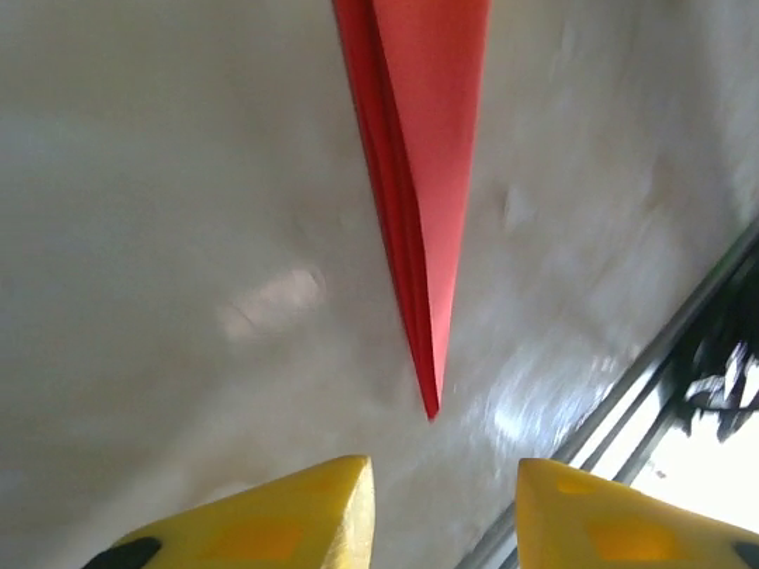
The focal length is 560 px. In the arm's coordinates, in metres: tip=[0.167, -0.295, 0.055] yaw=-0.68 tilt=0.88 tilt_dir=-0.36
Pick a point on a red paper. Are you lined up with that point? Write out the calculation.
Red paper: pixel (411, 0)
Where the gripper would land if lowered straight down: (294, 408)
Error right in the picture ≈ 0.031 m
Error up in the picture ≈ 0.089 m
Picture right, in the arm's axes = (cos(yaw), sin(yaw)) = (cos(-0.68), sin(-0.68)) = (0.778, -0.629)
Picture up, in the arm's axes = (-sin(yaw), cos(yaw)) = (0.629, 0.778)
Move = error right × picture right + error up × picture up = 0.031 × (0.778, -0.629) + 0.089 × (0.629, 0.778) = (0.080, 0.050) m
Goal = tip + move = (0.167, -0.295) + (0.080, 0.050) = (0.247, -0.245) m
Distance to move = √(0.080² + 0.050²) = 0.094 m
Lined up (within 0.02 m)? 0.094 ≥ 0.02, so no
